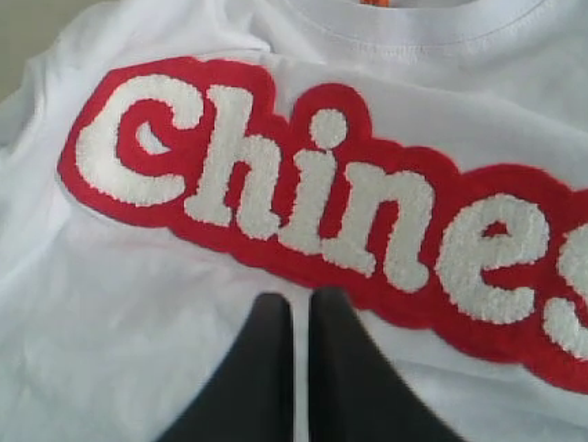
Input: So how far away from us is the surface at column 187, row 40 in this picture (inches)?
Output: about 12.6 inches
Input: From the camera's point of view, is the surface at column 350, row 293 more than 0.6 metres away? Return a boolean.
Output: false
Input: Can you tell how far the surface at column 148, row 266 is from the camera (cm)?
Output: about 31.4 centimetres
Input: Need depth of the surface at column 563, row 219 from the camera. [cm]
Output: about 23.7 centimetres
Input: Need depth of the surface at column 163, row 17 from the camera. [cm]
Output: about 31.3 centimetres
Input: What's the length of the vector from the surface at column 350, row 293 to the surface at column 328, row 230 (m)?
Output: about 0.027 metres
